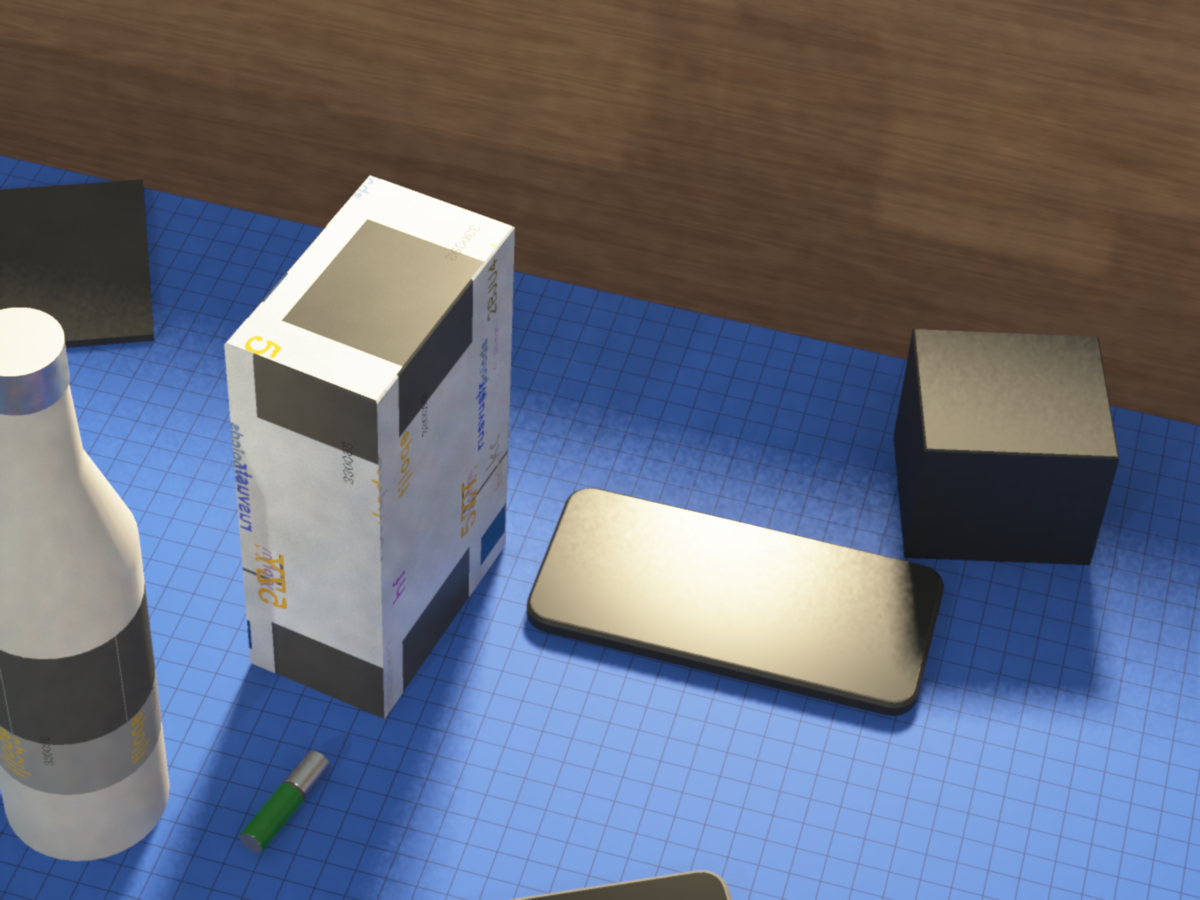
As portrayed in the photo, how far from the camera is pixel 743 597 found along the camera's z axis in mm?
1035

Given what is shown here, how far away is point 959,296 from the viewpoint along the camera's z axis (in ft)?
4.434

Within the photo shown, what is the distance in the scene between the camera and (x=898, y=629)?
1027mm

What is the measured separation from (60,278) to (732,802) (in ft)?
1.289

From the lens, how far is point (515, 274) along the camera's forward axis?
117.1 cm

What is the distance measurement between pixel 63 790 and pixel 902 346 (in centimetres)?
61.1

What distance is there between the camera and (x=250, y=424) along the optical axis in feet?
2.987

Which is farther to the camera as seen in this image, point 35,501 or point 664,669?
point 664,669

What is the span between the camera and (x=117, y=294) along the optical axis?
3.755ft

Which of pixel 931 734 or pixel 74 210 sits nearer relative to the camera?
pixel 931 734

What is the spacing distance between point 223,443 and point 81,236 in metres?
0.142

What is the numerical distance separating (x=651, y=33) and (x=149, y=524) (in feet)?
1.273

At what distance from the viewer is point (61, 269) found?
1154mm

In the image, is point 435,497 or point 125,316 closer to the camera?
point 435,497

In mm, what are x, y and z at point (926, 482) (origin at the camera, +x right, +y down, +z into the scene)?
(128, 13, 1031)

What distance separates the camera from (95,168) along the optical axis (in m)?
1.460

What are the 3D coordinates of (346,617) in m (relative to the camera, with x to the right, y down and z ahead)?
(-0.093, 0.061, 0.961)

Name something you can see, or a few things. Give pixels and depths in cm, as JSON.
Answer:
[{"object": "phone", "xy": [738, 601], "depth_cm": 103.3}]
